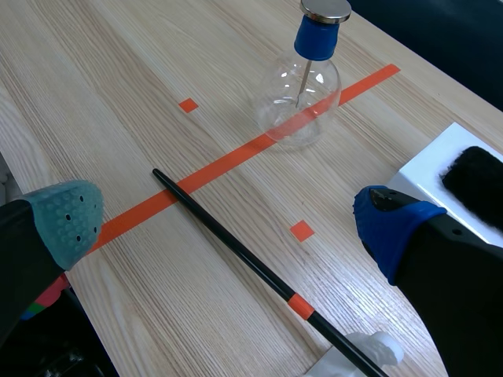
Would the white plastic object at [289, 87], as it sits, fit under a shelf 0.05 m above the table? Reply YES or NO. NO
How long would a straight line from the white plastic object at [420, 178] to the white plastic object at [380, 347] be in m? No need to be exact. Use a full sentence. The real-world distance between the white plastic object at [420, 178] and the white plastic object at [380, 347] is approximately 0.15 m.
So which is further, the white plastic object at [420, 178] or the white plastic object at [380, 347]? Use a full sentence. Seen from the camera, of the white plastic object at [420, 178] and the white plastic object at [380, 347] the further one is the white plastic object at [420, 178].
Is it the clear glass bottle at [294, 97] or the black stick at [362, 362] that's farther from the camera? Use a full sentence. When the clear glass bottle at [294, 97] and the black stick at [362, 362] are compared by camera distance, the farther is the clear glass bottle.
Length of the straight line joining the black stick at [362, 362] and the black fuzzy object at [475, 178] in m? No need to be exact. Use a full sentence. The distance of the black stick at [362, 362] from the black fuzzy object at [475, 178] is about 0.19 m.
